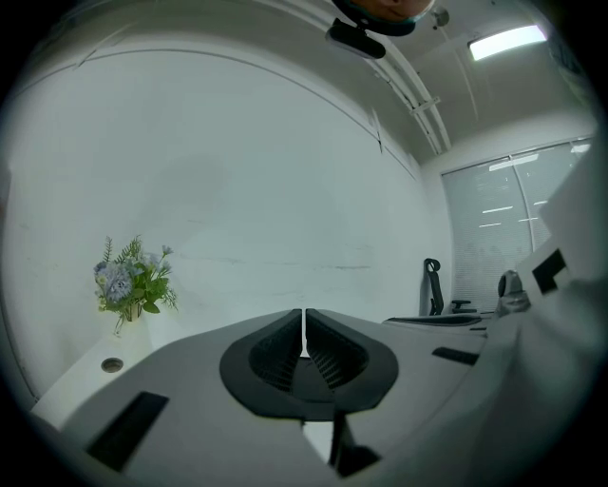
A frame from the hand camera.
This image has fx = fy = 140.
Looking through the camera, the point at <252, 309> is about 0.421 metres away.
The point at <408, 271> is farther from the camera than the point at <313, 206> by 0.507 metres.
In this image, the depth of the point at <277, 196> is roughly 0.501 metres.
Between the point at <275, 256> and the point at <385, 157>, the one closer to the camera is the point at <275, 256>.
